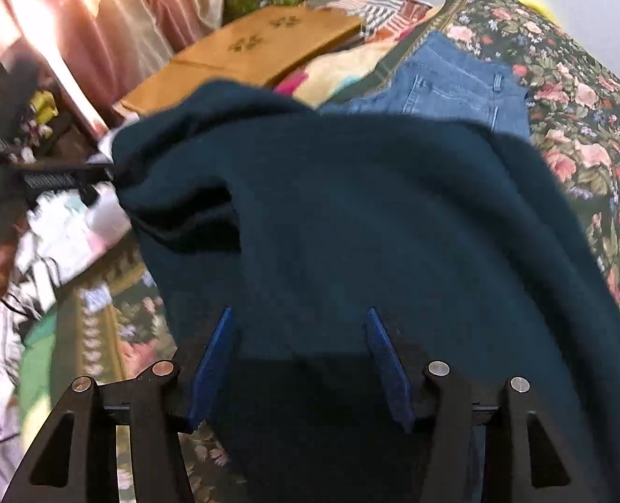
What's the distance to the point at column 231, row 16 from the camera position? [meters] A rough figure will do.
The point at column 231, row 16 sits about 1.14 m away.
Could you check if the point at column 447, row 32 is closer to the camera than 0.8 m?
yes
